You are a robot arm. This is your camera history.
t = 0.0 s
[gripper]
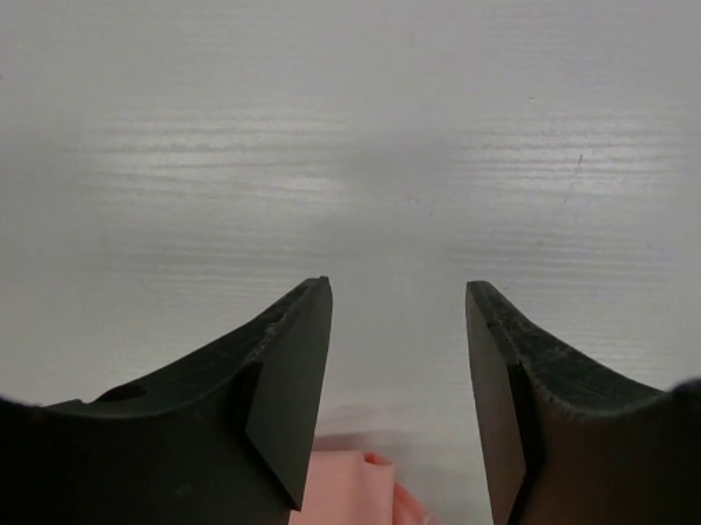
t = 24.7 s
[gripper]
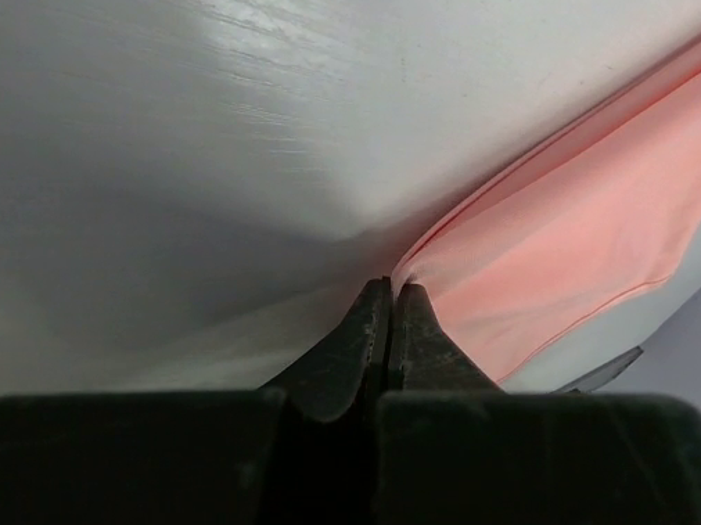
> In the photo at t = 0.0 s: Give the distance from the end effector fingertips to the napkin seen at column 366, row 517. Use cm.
Around 15.5 centimetres
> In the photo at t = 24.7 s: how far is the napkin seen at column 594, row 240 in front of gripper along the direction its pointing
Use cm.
Around 7.0 centimetres
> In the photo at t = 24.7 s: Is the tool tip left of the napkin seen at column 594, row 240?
Yes
